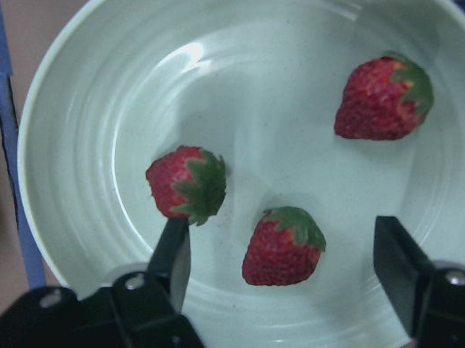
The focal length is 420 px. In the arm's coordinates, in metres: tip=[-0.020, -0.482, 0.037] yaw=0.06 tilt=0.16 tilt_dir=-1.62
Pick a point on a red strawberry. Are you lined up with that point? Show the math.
Red strawberry: at (287, 243)
Going straight down, the gripper lands at: (280, 195)
Offset right in the picture ≈ 0.003 m
Offset up in the picture ≈ -0.012 m
Picture right, in the arm's axes = (cos(yaw), sin(yaw)) = (cos(0.06), sin(0.06)) = (0.998, 0.060)
Picture up, in the arm's axes = (-sin(yaw), cos(yaw)) = (-0.060, 0.998)
Move = offset right · picture right + offset up · picture up = 0.003 · (0.998, 0.060) + (-0.012) · (-0.060, 0.998) = (0.004, -0.012) m
New position = tip + move = (-0.020, -0.482) + (0.004, -0.012) = (-0.016, -0.494) m
Length of the move = √(0.004² + (-0.012)²) = 0.013 m
Lined up (within 0.02 m)? 0.013 < 0.02, so yes
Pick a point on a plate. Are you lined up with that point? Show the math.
Plate: at (224, 47)
Going straight down, the gripper lands at: (280, 195)
Offset right in the picture ≈ -0.022 m
Offset up in the picture ≈ 0.066 m
Picture right, in the arm's axes = (cos(yaw), sin(yaw)) = (cos(0.06), sin(0.06)) = (0.998, 0.060)
Picture up, in the arm's axes = (-sin(yaw), cos(yaw)) = (-0.060, 0.998)
Move = offset right · picture right + offset up · picture up = -0.022 · (0.998, 0.060) + 0.066 · (-0.060, 0.998) = (-0.026, 0.065) m
New position = tip + move = (-0.020, -0.482) + (-0.026, 0.065) = (-0.046, -0.417) m
Length of the move = √((-0.026)² + 0.065²) = 0.070 m
Lined up (within 0.02 m)? 0.070 ≥ 0.02, so no
